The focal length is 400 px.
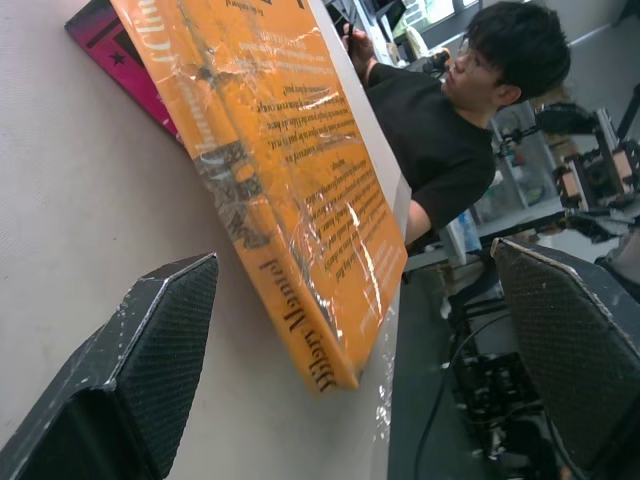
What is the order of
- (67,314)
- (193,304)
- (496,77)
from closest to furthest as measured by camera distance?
(193,304) → (67,314) → (496,77)

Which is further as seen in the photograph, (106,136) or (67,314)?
(106,136)

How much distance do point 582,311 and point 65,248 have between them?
143mm

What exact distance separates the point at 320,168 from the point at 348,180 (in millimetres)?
36

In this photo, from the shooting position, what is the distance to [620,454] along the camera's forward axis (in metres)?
0.062

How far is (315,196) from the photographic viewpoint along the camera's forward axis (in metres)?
0.199

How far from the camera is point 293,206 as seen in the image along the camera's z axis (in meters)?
0.176

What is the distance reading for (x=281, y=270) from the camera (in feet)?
0.529

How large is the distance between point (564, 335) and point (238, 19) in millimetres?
179

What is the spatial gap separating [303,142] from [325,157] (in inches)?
0.94

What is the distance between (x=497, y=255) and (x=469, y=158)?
2.890ft

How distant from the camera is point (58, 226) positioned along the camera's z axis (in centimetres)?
12.9

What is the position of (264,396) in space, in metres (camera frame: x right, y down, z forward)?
(-0.026, 0.074, 0.188)

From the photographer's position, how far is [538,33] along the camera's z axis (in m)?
0.801

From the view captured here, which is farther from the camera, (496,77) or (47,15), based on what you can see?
(496,77)

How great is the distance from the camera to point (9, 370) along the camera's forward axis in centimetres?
10.4

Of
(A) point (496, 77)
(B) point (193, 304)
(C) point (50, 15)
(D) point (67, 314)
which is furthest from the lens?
(A) point (496, 77)

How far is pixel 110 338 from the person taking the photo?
2.48 inches

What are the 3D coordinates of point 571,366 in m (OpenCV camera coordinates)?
(0.046, 0.023, 0.071)

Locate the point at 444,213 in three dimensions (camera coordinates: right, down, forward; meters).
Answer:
(0.292, -0.066, 0.924)

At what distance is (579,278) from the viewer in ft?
0.234

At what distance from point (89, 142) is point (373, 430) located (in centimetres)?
24.9

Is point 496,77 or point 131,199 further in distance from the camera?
point 496,77
